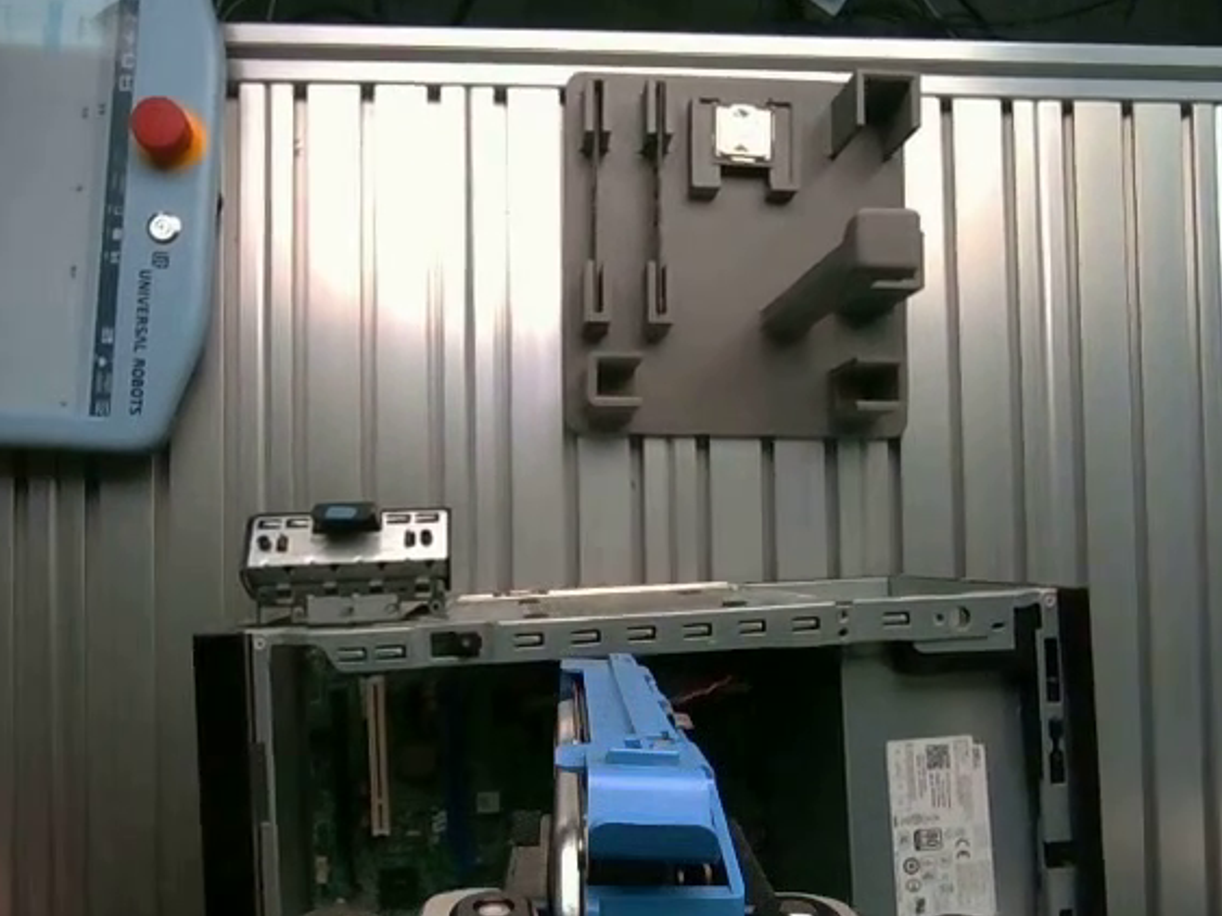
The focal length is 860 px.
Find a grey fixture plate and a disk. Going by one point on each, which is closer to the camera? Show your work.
Grey fixture plate: pixel (739, 252), depth ≈ 51.2 cm
Disk: pixel (641, 841), depth ≈ 11.4 cm
Compare the depths: 11.4 < 51.2
Answer: disk
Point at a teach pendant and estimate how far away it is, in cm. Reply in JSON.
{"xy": [11, 209], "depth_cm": 46.7}
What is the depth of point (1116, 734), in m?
0.523
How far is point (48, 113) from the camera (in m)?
0.469
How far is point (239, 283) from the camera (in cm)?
50.3
